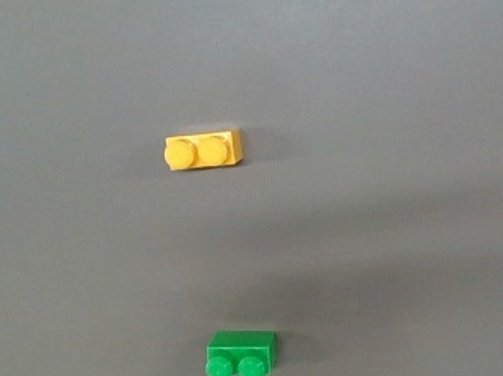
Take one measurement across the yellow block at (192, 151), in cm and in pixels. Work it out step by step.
Actual size ≈ 7.0 cm
Opposite edges: (164, 155), (241, 146)
Size in the image = sqrt((241 - 164)^2 + (155 - 146)^2) = 78 px
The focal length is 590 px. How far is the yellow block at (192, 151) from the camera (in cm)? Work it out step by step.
Distance from the camera = focal length * actual size / size in the image = 590 * 7.0 / 78 = 52.9 cm
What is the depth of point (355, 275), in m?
0.600
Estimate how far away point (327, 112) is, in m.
0.571
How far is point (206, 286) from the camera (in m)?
0.607
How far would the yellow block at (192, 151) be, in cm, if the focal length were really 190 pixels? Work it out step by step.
Distance from the camera = focal length * actual size / size in the image = 190 * 7.0 / 78 = 17.1 cm
